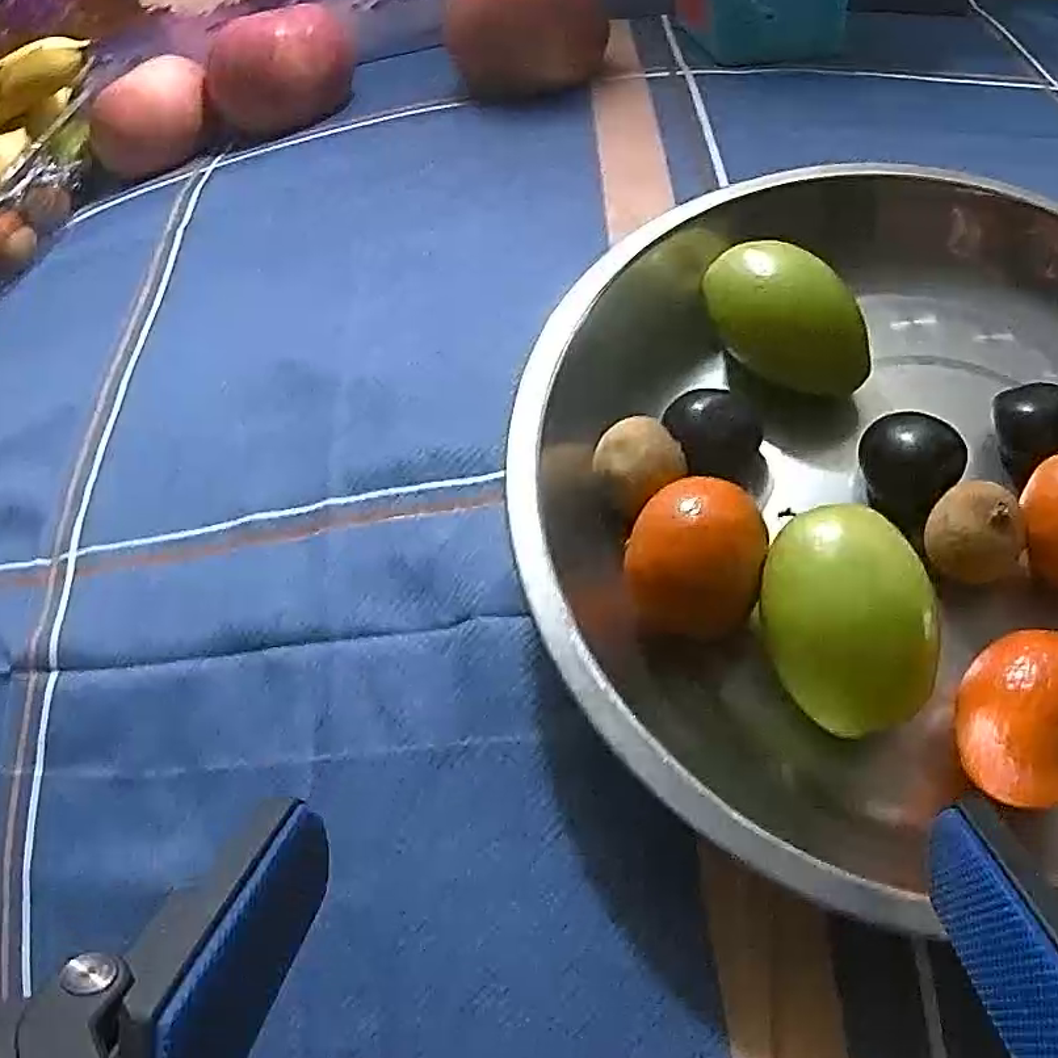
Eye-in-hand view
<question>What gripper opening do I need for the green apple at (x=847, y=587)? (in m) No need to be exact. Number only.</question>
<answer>0.04</answer>
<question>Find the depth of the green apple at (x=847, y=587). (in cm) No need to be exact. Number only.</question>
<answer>16</answer>
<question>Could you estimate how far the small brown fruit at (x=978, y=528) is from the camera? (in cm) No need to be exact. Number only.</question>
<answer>18</answer>
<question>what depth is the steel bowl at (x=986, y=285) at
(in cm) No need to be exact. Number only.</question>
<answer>24</answer>
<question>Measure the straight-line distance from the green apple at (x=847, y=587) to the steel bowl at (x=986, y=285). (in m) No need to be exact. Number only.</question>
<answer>0.15</answer>
